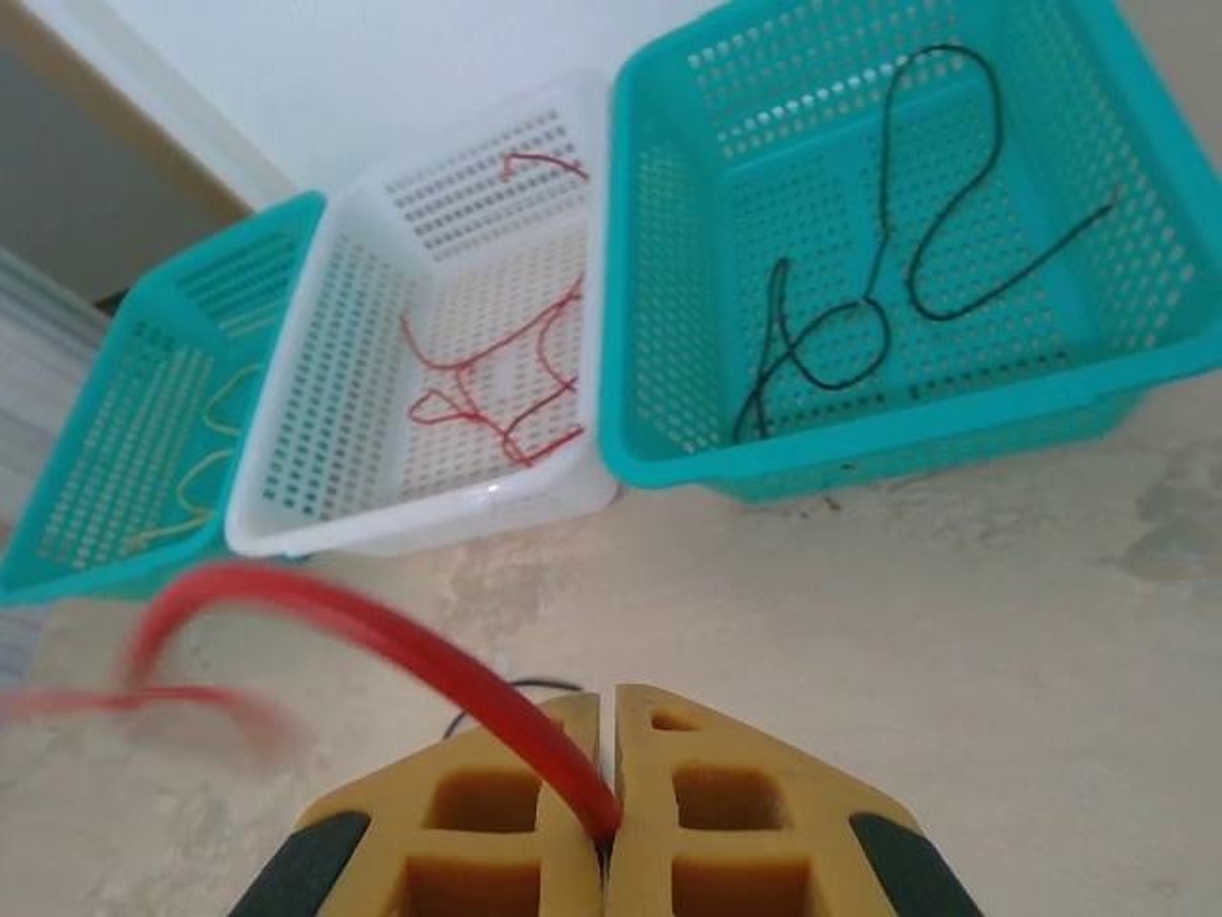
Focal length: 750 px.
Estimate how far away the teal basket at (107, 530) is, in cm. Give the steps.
Real span ≈ 35.7 cm
Opposite edges: (97, 595), (278, 207)
Apparent span = √((278 - 97)² + (595 - 207)²) = 428 px
Distance = focal length × real span / apparent span = 750 × 35.7 / 428 = 62.6 cm
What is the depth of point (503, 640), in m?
0.46
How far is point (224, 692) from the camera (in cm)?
55.4
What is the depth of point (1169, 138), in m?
0.30
